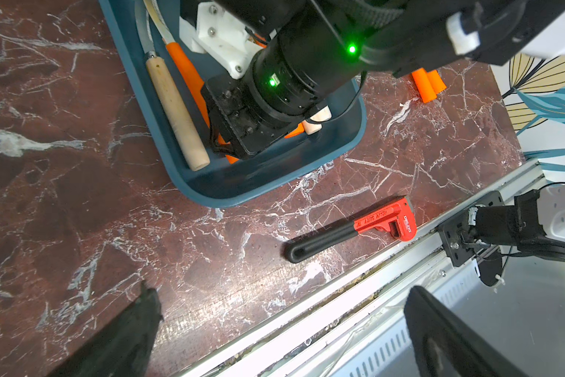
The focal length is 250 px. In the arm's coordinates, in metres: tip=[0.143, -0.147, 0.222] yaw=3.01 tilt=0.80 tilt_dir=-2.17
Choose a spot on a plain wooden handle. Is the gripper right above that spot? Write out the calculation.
Plain wooden handle: pixel (193, 150)
Where the gripper would land: (203, 243)
Offset right in the picture ≈ -0.020 m
Offset up in the picture ≈ 0.093 m
Picture right, in the arm's axes = (cos(yaw), sin(yaw)) = (cos(3.01), sin(3.01)) = (-0.991, 0.131)
Picture up, in the arm's axes = (-sin(yaw), cos(yaw)) = (-0.131, -0.991)
Move = offset right × picture right + offset up × picture up = -0.020 × (-0.991, 0.131) + 0.093 × (-0.131, -0.991) = (0.008, -0.095) m
Goal = tip + move = (0.143, -0.147) + (0.008, -0.095) = (0.151, -0.242) m
Length of the move = √(0.008² + (-0.095)²) = 0.095 m
Lined up (within 0.02 m)? 0.095 ≥ 0.02, so no
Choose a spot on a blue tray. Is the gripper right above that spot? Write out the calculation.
Blue tray: pixel (223, 185)
Where the gripper would land: (203, 243)
Offset right in the picture ≈ 0.017 m
Offset up in the picture ≈ 0.062 m
Picture right, in the arm's axes = (cos(yaw), sin(yaw)) = (cos(3.01), sin(3.01)) = (-0.991, 0.131)
Picture up, in the arm's axes = (-sin(yaw), cos(yaw)) = (-0.131, -0.991)
Move = offset right × picture right + offset up × picture up = 0.017 × (-0.991, 0.131) + 0.062 × (-0.131, -0.991) = (-0.025, -0.059) m
Goal = tip + move = (0.143, -0.147) + (-0.025, -0.059) = (0.118, -0.206) m
Length of the move = √((-0.025)² + (-0.059)²) = 0.064 m
Lined up (within 0.02 m)? 0.064 ≥ 0.02, so no
